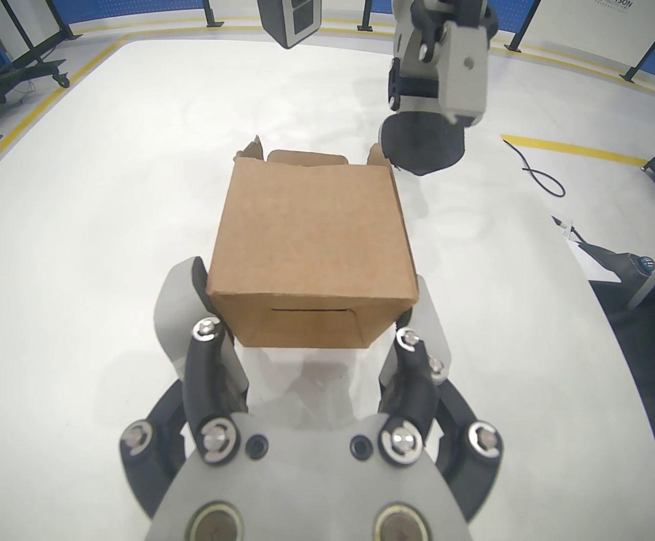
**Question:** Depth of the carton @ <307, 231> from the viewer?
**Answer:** Approximately 102 mm

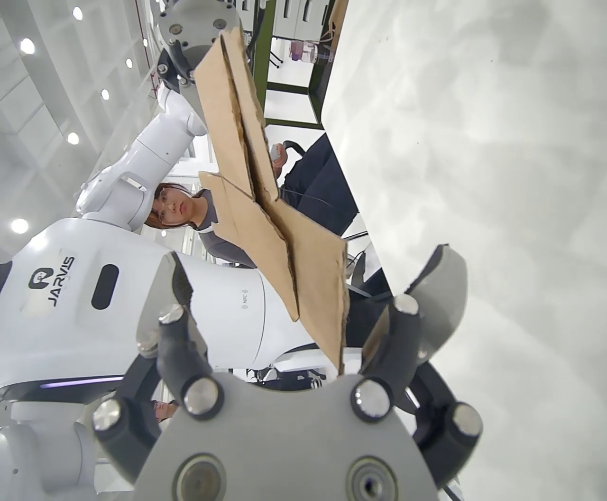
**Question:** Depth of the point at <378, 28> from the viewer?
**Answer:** Approximately 360 mm

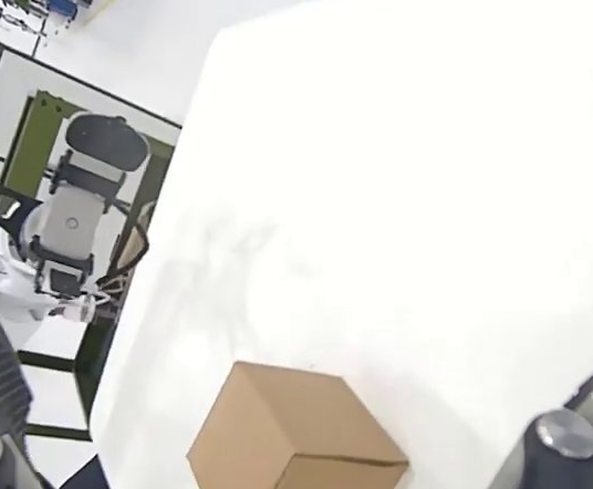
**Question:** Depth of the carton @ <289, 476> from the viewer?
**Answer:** Approximately 258 mm

